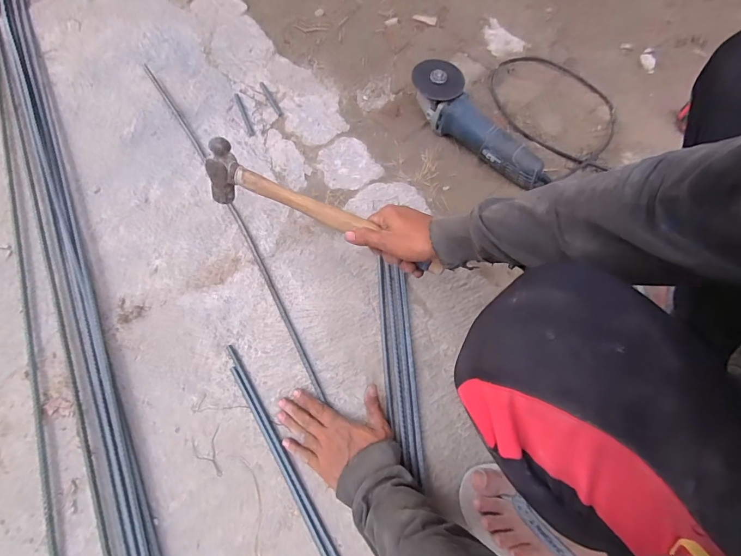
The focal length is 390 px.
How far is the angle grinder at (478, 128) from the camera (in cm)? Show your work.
Endpoints: (416, 64), (529, 189)
True size: about 30.7 cm
Size in the image = sqrt((529 - 416)^2 + (189 - 64)^2) = 169 px
Distance from the camera = focal length * true size / size in the image = 390 * 30.7 / 169 = 70.8 cm
